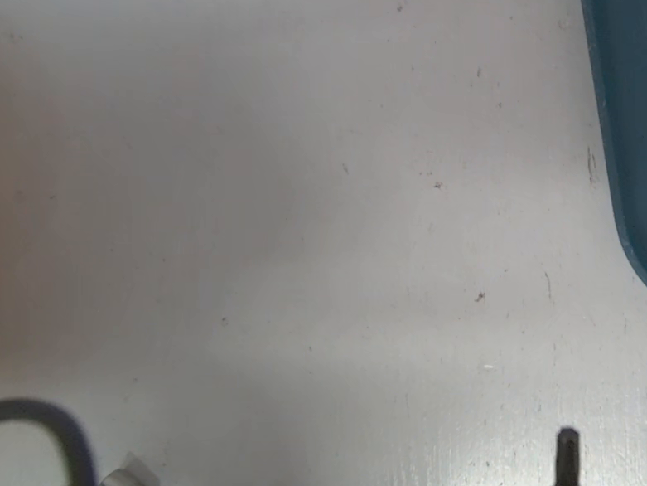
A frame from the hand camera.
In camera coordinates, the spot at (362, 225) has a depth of 0.205 meters.
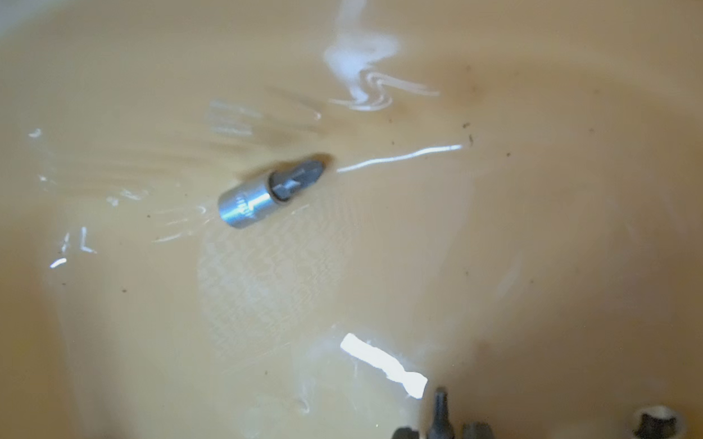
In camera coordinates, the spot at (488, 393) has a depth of 0.094 meters.
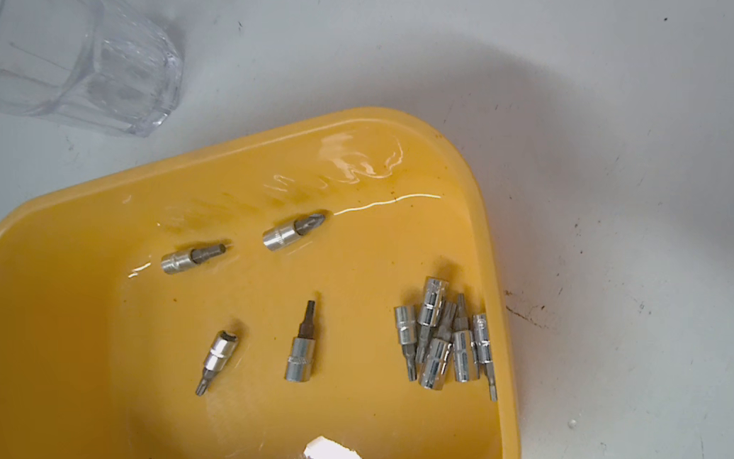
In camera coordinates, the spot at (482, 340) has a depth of 0.208 meters.
